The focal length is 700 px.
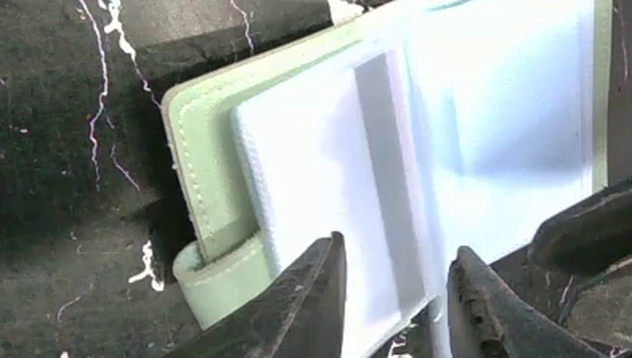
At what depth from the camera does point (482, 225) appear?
0.779 ft

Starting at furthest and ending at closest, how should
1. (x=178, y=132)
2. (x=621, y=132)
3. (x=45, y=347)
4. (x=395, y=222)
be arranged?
(x=621, y=132), (x=395, y=222), (x=45, y=347), (x=178, y=132)

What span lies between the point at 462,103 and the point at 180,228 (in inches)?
3.62

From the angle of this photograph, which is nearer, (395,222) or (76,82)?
(76,82)

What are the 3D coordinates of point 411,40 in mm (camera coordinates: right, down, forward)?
(28, -40, 198)

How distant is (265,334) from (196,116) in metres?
0.08

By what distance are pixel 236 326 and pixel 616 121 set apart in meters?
0.21

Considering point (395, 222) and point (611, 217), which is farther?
point (395, 222)

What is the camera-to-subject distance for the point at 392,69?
0.20 m

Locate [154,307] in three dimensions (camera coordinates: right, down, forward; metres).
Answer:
(-0.044, 0.035, 0.199)

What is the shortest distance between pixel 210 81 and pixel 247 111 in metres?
0.01

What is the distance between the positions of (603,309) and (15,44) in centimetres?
14.5

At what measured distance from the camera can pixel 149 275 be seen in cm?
19.5

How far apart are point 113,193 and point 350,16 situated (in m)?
0.08

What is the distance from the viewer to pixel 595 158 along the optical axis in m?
0.25

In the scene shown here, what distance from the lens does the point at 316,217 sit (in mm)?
192

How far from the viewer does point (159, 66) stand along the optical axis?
175mm

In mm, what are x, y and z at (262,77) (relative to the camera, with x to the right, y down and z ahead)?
(-13, -25, 172)

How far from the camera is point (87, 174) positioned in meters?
0.18

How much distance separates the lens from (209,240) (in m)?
0.18

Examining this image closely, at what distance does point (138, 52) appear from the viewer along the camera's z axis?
172 millimetres

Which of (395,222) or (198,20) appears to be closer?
(198,20)

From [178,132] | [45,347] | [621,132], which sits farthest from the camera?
[621,132]
